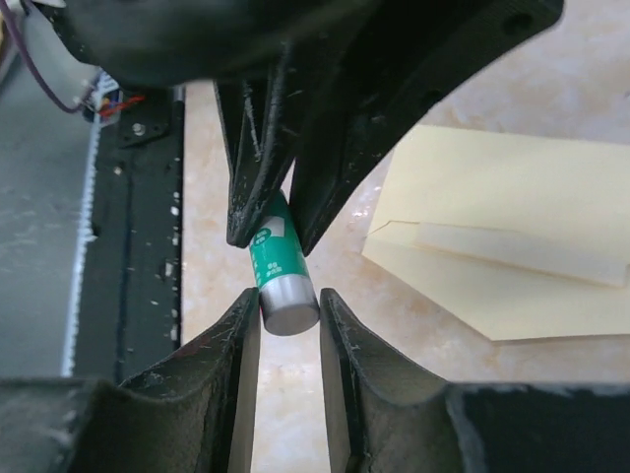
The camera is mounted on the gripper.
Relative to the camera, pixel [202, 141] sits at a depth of 18.1 inches.
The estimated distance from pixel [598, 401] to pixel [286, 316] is 4.3 inches.
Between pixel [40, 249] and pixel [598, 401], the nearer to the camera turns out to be pixel [598, 401].
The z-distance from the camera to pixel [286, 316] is 5.4 inches.
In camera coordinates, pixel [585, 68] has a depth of 13.7 inches.
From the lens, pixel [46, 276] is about 17.9 inches away.
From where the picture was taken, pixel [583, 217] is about 12.1 inches away.
